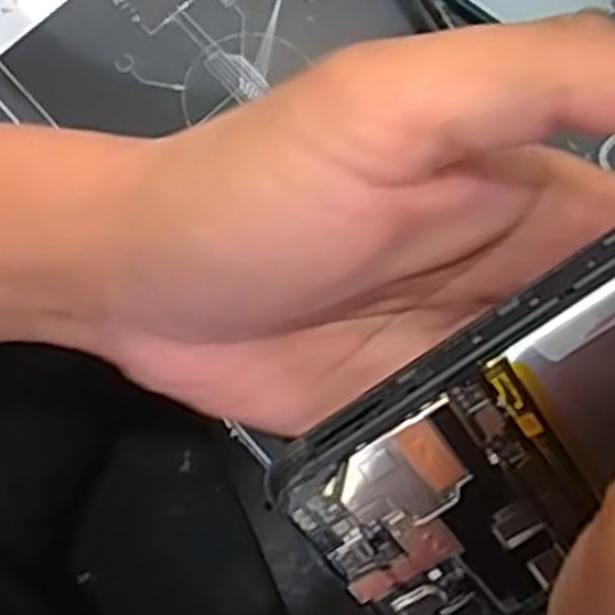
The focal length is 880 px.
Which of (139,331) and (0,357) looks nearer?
(139,331)

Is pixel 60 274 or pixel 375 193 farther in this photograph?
pixel 60 274

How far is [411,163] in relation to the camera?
0.153 meters

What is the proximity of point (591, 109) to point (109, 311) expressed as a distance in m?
0.107

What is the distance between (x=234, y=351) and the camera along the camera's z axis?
0.645 feet

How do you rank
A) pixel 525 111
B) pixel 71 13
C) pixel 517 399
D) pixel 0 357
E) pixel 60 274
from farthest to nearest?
pixel 0 357, pixel 71 13, pixel 60 274, pixel 517 399, pixel 525 111

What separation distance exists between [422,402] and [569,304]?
0.103 ft

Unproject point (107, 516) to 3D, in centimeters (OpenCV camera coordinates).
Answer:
(-12.6, 13.0, 55.6)

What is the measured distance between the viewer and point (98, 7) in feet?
0.834

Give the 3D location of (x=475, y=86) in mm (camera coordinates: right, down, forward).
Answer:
(28, -37, 147)

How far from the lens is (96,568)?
55.0cm

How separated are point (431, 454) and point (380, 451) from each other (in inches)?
0.41

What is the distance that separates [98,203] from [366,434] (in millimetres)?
71

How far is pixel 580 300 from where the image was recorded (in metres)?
0.164

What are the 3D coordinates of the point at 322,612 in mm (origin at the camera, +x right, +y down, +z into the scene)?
(13, 328, 1002)

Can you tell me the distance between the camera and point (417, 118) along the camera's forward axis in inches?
5.80

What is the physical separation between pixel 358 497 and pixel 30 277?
0.086m

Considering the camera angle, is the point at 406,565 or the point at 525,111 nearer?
the point at 525,111

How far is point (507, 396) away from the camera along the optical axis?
17.1 cm

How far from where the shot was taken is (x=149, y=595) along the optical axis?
0.555 metres

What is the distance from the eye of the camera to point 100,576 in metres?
0.550

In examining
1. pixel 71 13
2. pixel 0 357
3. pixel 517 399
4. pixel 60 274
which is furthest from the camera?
pixel 0 357
